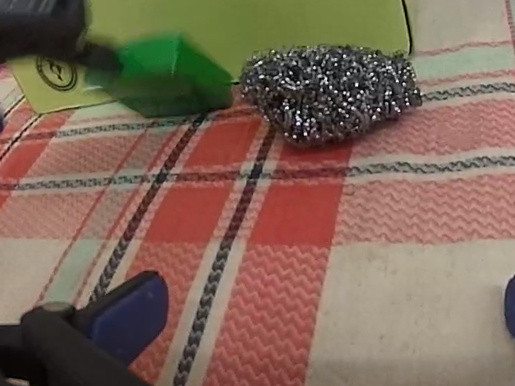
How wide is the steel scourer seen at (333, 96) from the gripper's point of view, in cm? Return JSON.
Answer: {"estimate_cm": 4.3}
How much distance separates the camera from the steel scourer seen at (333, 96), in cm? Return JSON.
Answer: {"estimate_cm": 22.0}
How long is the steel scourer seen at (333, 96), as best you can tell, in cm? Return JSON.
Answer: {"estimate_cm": 7.5}
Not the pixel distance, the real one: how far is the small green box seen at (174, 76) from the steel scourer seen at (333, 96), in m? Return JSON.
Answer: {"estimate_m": 0.078}
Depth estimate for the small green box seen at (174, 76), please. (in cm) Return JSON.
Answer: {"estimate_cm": 23.8}
